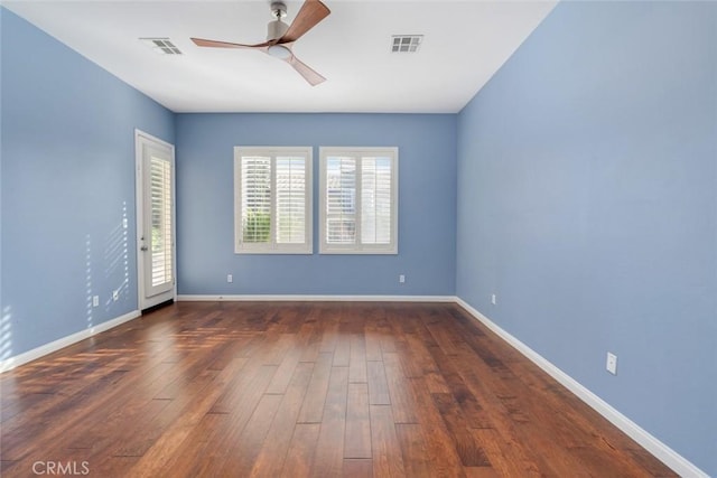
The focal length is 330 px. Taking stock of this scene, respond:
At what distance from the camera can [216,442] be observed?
6.18 feet

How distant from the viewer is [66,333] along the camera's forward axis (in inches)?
133

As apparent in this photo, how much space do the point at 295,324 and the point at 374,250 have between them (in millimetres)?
1836

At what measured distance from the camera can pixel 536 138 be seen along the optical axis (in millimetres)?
3008

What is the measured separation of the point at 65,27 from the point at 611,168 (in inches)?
182

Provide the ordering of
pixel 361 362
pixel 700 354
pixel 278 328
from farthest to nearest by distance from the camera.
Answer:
1. pixel 278 328
2. pixel 361 362
3. pixel 700 354

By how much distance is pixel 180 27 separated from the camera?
3.01 metres

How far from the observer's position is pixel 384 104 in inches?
194

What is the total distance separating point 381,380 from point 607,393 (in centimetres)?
151

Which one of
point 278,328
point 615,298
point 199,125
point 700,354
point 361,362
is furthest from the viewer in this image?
point 199,125

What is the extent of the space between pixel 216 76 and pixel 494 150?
11.3 feet

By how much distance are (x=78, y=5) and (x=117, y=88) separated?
1468 millimetres

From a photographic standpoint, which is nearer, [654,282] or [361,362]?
[654,282]

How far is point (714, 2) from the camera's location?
4.93ft

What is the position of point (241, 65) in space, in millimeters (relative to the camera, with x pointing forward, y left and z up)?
(3695, 1302, 1931)

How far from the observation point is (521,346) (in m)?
3.24

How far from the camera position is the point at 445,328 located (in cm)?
401

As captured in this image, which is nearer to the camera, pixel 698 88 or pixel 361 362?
pixel 698 88

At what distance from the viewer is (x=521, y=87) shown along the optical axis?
3254 millimetres

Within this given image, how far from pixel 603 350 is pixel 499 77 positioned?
119 inches

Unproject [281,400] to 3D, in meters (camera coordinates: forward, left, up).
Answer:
(2.36, 0.54, -1.14)

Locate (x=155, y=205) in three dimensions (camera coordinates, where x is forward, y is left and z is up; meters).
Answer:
(4.80, 2.93, 0.49)

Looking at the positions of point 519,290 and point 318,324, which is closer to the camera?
point 519,290
